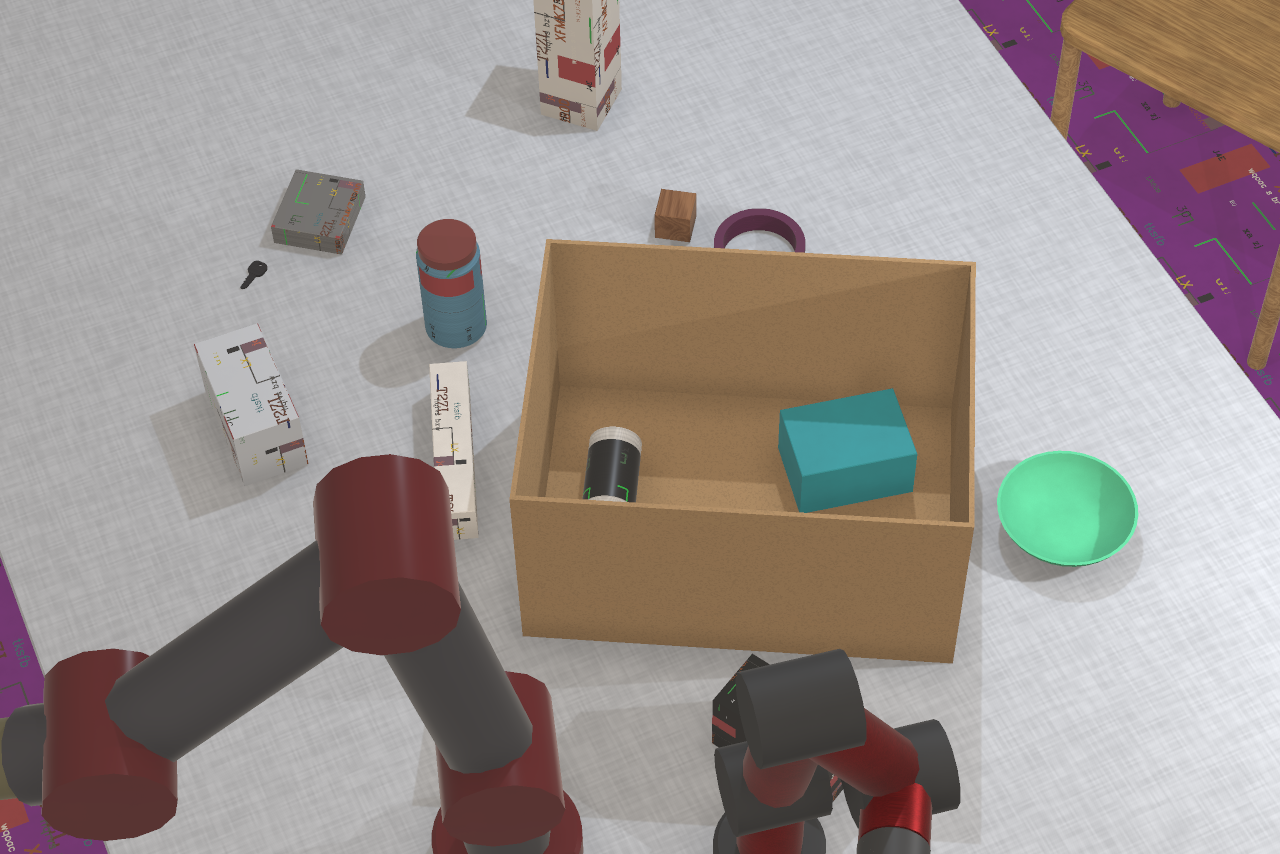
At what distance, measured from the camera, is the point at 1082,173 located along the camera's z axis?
2.707 meters

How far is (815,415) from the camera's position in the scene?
2.433 metres

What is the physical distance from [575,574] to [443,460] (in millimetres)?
229

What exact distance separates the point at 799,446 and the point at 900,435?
0.098 m

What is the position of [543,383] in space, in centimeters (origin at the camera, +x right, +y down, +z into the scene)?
(-9.1, -4.1, 237.6)

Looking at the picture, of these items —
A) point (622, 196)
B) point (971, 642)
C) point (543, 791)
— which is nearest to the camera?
point (543, 791)

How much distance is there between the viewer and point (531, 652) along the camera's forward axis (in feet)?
7.724

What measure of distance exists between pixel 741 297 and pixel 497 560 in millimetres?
342

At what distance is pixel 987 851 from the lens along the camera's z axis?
2.223 metres

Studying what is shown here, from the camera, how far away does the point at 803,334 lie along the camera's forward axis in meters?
2.443

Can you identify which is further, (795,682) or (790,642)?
(790,642)

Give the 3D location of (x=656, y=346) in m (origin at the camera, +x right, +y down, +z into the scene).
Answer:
(0.016, -0.079, 2.477)

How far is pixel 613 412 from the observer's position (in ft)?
8.263

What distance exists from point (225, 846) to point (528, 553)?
0.372 metres

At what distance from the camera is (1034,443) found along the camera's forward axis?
98.08 inches

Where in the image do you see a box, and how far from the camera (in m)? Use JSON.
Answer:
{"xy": [318, 211], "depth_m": 2.654}

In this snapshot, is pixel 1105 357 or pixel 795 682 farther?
pixel 1105 357

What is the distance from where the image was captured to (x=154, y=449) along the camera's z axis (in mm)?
2503
